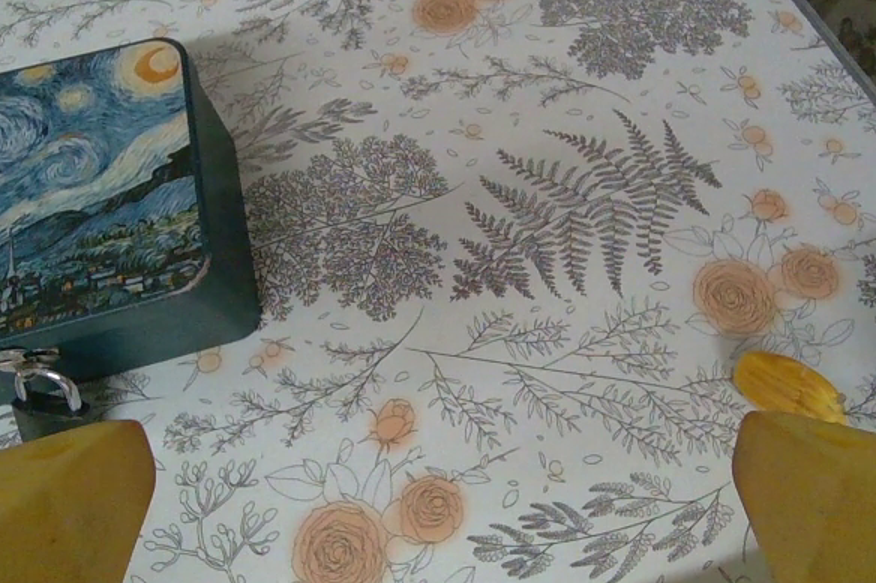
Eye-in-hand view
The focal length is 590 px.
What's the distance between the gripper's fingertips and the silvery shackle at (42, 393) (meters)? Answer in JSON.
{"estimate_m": 0.23}
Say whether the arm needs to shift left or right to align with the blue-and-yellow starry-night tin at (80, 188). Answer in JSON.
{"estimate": "left"}
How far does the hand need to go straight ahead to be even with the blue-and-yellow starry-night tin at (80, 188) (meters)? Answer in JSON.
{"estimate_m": 0.15}
